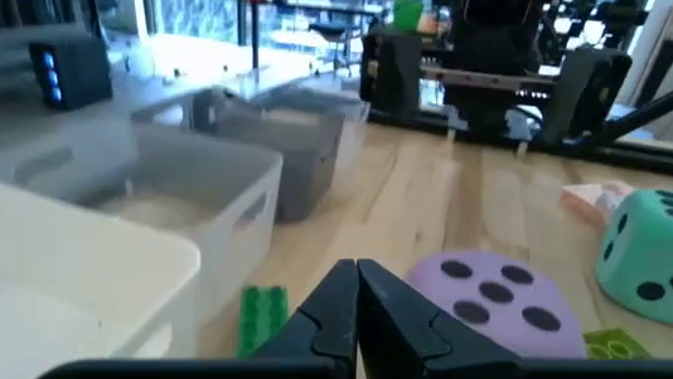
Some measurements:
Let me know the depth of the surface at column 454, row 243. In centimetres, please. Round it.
39

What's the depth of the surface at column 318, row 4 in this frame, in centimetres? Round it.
441

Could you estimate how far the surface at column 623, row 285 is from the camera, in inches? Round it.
13

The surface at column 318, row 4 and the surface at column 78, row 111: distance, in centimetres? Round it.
261

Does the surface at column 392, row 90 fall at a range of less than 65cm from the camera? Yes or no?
Yes.

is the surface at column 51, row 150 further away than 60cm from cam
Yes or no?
No.

